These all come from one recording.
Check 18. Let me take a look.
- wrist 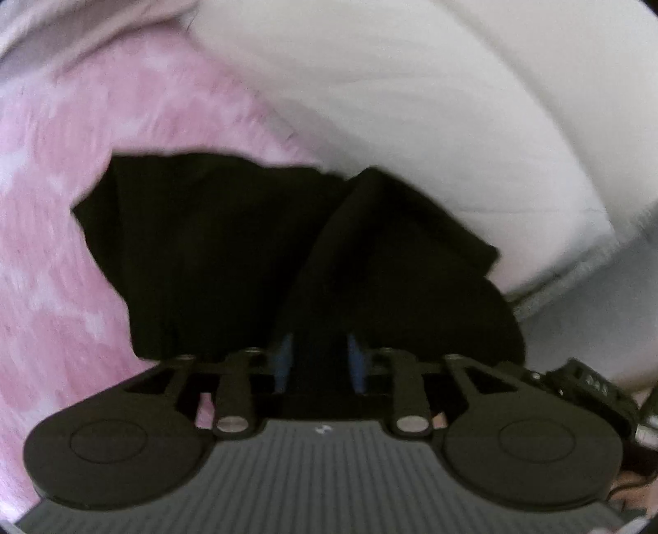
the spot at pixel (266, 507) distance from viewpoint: 0.04 m
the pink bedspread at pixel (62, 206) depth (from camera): 0.25 m
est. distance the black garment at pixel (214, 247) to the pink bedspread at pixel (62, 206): 0.20 m
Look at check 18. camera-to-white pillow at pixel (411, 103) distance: 0.30 m
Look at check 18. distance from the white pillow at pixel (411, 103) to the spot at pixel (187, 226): 0.27 m
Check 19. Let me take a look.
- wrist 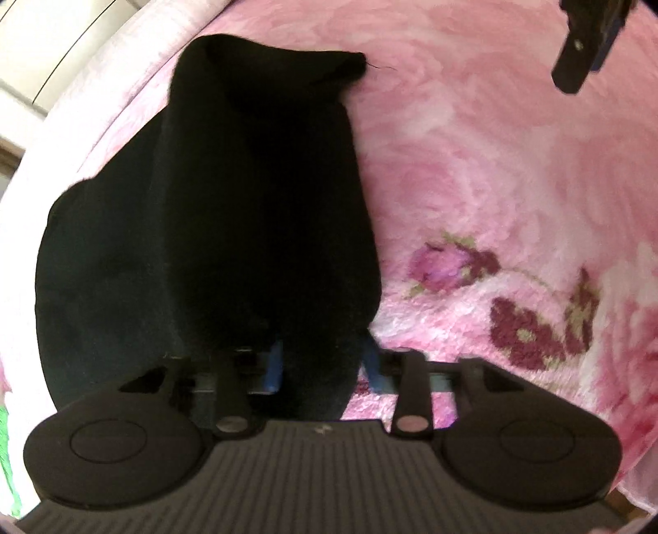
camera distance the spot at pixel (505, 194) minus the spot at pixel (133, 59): -0.26 m
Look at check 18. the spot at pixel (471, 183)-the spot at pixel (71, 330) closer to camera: the spot at pixel (71, 330)
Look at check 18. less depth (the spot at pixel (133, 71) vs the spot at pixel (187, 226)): the spot at pixel (187, 226)
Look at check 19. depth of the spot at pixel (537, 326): 0.12 m
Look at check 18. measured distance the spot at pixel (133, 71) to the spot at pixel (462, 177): 0.48 m
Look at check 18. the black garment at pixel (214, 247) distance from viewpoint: 0.25 m
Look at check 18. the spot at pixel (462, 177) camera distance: 0.31 m
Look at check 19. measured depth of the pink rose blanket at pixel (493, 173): 0.14 m
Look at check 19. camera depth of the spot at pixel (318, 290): 0.15 m
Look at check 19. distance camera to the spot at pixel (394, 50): 0.19 m
